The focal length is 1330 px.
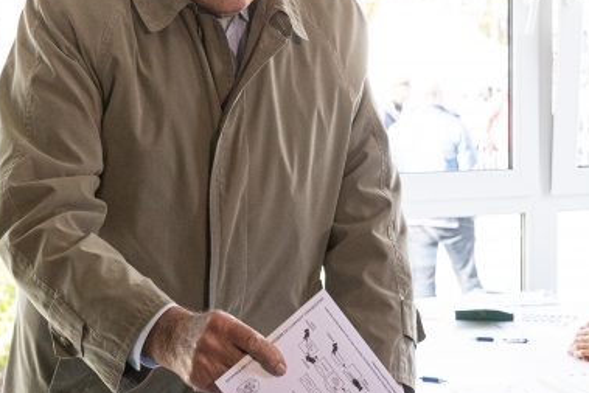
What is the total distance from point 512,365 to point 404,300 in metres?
0.82

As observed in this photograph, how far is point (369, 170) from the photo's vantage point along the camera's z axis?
178cm

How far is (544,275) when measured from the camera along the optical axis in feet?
12.4

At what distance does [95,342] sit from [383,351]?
411mm

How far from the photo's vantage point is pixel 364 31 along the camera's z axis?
1824 mm

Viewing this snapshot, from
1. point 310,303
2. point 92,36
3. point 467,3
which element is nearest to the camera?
point 310,303

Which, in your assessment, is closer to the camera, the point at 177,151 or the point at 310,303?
the point at 310,303

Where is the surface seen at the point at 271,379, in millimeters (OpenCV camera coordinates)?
(-23, 183, 1332)

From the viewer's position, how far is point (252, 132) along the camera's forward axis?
164 centimetres

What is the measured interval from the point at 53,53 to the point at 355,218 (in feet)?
1.45

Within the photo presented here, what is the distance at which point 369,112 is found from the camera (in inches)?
71.2

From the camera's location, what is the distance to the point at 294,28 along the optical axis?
1693 millimetres

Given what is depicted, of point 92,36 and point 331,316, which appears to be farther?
point 92,36

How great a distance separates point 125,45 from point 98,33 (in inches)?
1.4

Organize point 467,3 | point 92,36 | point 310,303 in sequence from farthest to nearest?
point 467,3, point 92,36, point 310,303

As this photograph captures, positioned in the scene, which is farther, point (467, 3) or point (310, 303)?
point (467, 3)

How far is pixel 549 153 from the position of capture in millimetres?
3748

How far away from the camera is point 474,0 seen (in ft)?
12.0

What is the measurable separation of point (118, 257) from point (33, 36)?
0.32 meters

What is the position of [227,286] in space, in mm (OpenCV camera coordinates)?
(-82, 111, 1648)

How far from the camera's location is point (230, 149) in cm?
163

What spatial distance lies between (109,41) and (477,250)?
2.31m

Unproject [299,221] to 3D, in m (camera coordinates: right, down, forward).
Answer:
(0.01, 0.03, 1.70)
